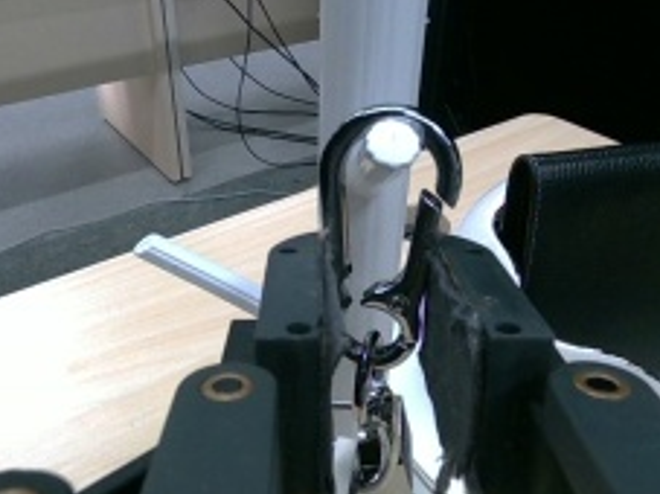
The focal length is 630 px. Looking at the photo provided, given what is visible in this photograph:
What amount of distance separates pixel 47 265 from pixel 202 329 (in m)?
1.227

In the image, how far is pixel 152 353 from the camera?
35.0 cm

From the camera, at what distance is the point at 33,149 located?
189.9 centimetres

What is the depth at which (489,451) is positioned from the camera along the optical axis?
0.262 ft

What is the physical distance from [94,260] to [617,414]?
1.530 m

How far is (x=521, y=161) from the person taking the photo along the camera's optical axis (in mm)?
243

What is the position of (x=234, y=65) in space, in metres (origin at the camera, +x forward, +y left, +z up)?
(2.150, 0.328, 0.622)

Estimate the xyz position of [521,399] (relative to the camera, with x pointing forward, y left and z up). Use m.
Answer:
(0.078, -0.024, -0.019)

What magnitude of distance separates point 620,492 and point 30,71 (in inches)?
58.48

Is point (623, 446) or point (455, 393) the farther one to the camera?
point (455, 393)

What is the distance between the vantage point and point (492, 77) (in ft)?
4.075

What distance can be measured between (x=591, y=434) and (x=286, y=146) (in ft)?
6.453

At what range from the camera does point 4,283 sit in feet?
4.582

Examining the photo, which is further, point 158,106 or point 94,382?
point 158,106

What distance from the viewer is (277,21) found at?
1648mm

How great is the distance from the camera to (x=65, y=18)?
1317 millimetres

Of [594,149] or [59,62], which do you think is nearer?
[594,149]
